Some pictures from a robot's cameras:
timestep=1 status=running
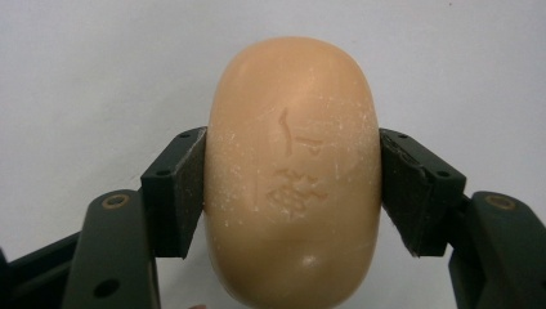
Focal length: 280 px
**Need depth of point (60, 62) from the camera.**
roughly 140 mm

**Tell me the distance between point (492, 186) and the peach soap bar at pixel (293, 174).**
roughly 128 mm

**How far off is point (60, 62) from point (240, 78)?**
roughly 109 mm

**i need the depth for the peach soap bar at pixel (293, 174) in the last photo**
roughly 81 mm

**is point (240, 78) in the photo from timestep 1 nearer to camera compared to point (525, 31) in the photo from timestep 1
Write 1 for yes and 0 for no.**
1

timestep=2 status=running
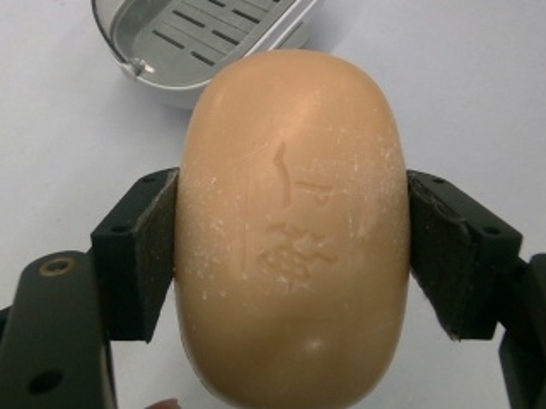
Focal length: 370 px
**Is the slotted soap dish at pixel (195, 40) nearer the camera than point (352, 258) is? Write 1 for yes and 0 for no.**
0

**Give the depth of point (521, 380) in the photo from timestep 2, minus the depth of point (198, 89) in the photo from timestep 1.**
-75 mm

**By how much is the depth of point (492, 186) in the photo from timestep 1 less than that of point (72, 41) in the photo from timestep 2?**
86 mm

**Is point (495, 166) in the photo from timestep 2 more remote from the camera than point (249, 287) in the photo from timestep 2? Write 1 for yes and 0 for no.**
1

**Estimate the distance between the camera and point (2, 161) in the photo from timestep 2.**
roughly 213 mm

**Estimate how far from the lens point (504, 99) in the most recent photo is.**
roughly 225 mm

